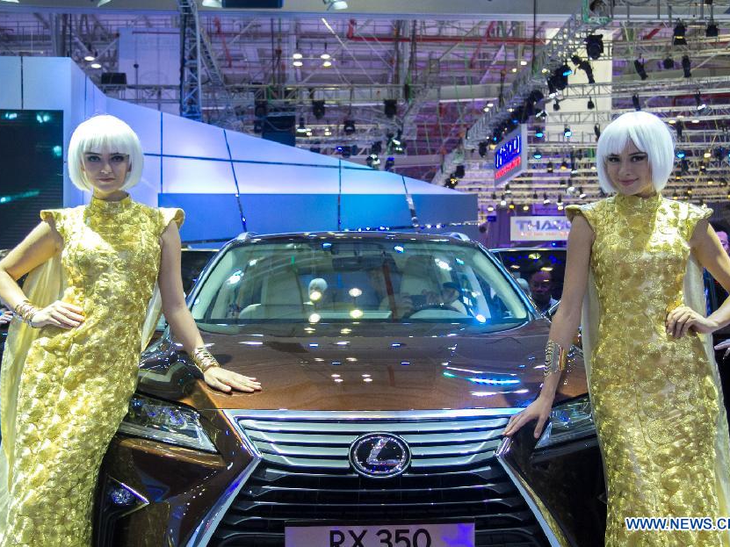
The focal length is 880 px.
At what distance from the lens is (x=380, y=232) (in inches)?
158

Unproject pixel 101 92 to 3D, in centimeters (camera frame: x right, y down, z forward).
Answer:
(-368, -253, 1230)

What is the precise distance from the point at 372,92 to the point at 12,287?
1919 cm

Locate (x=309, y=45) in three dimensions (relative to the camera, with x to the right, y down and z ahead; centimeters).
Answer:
(-130, -536, 2063)

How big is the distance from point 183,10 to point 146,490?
1206cm

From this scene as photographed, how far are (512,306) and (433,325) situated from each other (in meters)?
0.47

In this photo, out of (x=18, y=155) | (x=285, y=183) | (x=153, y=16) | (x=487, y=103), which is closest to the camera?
(x=18, y=155)

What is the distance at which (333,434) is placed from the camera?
2.28 metres

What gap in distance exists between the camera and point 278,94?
67.3 ft

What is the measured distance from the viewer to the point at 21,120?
10.7 meters

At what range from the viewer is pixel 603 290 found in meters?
2.48

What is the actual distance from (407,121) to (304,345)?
1984cm

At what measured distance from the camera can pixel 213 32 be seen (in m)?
19.2

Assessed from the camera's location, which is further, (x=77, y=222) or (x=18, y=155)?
(x=18, y=155)

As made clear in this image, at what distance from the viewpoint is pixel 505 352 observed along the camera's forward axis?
277 centimetres

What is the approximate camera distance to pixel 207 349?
279cm

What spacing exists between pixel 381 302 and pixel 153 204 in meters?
9.29

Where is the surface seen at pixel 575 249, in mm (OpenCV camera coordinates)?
(603, -68, 2512)

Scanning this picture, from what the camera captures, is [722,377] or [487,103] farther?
[487,103]

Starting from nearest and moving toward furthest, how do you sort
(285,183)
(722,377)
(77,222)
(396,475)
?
(396,475), (77,222), (722,377), (285,183)

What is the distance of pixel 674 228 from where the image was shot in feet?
8.06

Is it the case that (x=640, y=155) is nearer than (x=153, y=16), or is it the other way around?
(x=640, y=155)

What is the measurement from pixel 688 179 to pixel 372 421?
33817 millimetres
